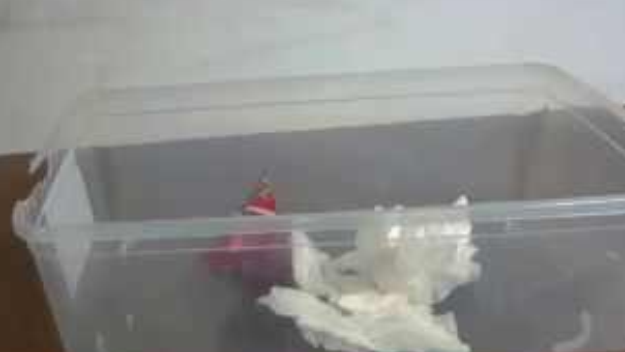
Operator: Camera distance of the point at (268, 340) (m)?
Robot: 0.332 m.
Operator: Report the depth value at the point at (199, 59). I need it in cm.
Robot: 59.5 cm.
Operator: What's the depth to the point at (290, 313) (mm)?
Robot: 323 mm.
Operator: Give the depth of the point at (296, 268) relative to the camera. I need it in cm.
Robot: 30.8 cm.
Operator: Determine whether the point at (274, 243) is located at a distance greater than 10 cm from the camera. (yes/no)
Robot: Yes.
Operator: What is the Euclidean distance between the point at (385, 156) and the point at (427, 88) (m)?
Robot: 0.049 m.
